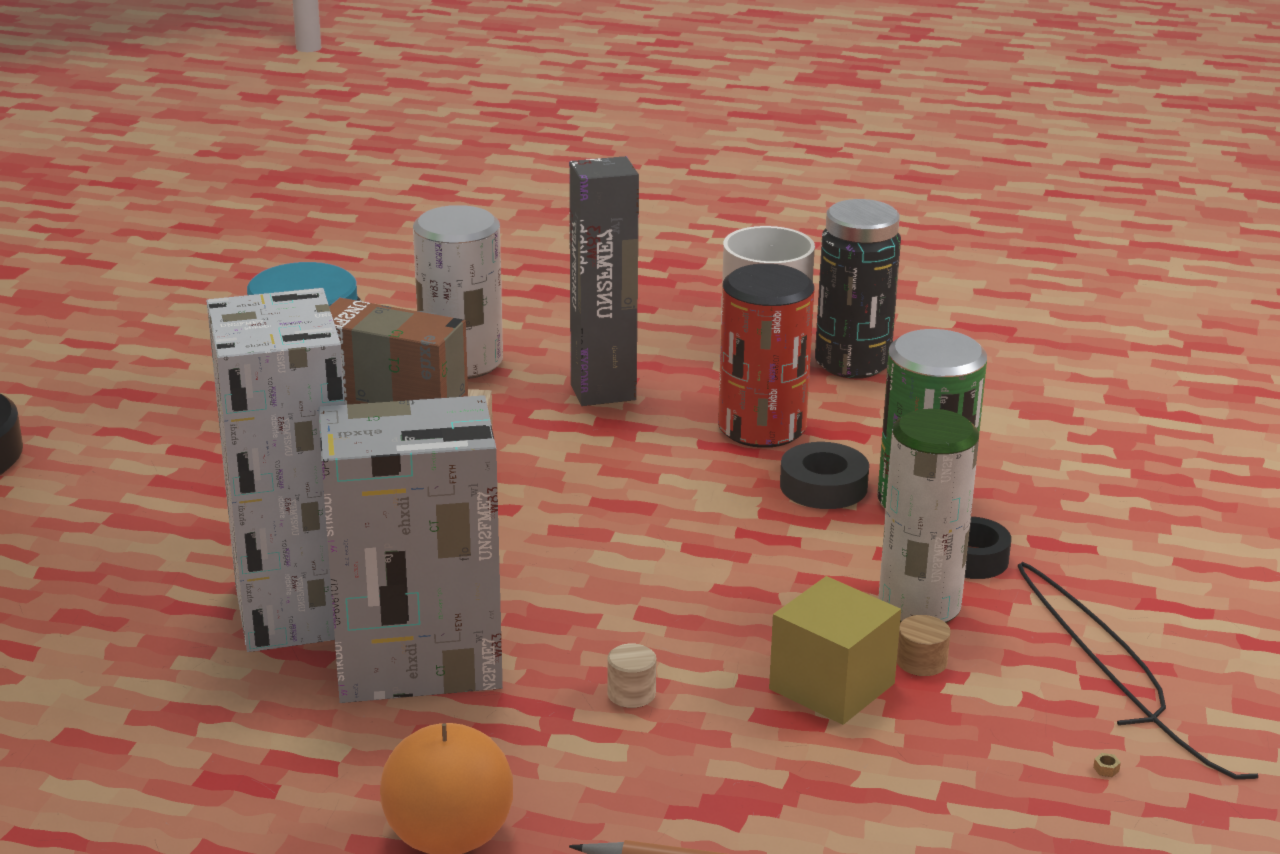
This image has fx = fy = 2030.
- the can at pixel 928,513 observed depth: 1.24 meters
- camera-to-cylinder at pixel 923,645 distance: 1.23 meters
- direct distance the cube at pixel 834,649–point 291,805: 0.32 meters
